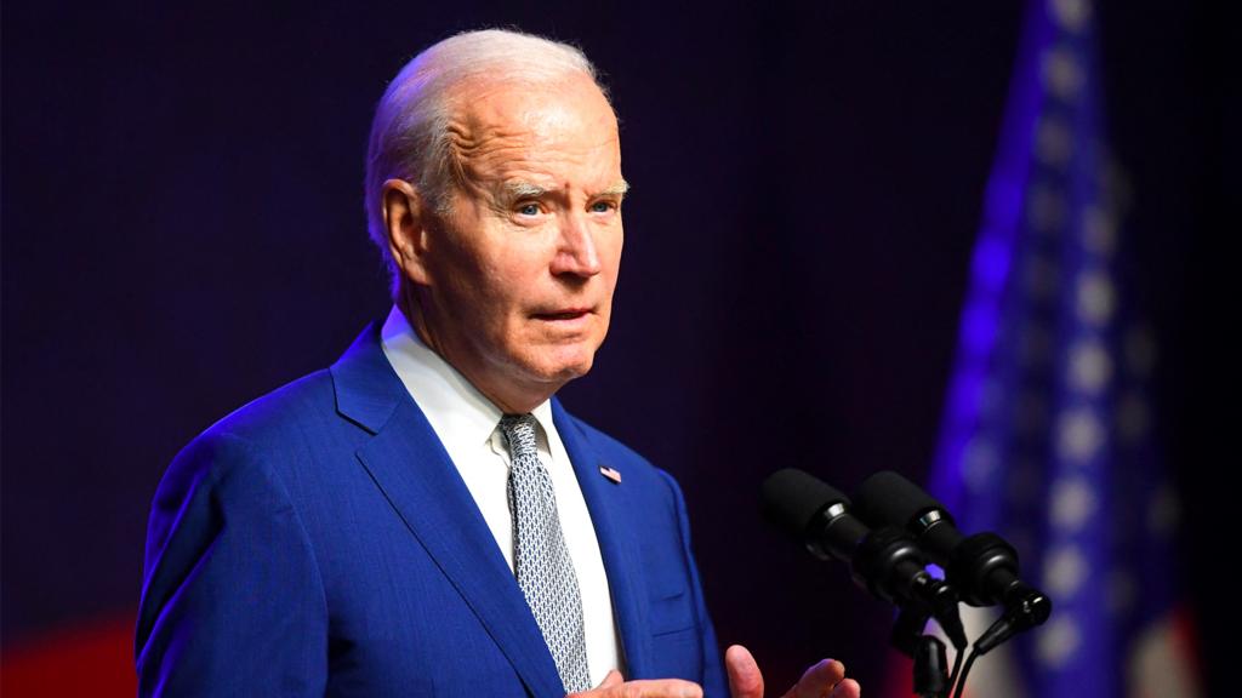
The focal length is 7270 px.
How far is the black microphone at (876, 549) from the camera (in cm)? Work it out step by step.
Opposite edges: (762, 489), (967, 642)
True span across the view ≈ 16.6 cm
Apparent span = √((967 − 762)² + (642 − 489)²) = 256 px
Distance from the camera = focal length × true span ÷ apparent span = 7270 × 16.6 ÷ 256 = 471.4 cm
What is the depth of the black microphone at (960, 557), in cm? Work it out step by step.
Opposite edges: (857, 492), (1051, 612)
True span across the view ≈ 14.8 cm
Apparent span = √((1051 − 857)² + (612 − 492)²) = 228 px
Distance from the camera = focal length × true span ÷ apparent span = 7270 × 14.8 ÷ 228 = 471.9 cm
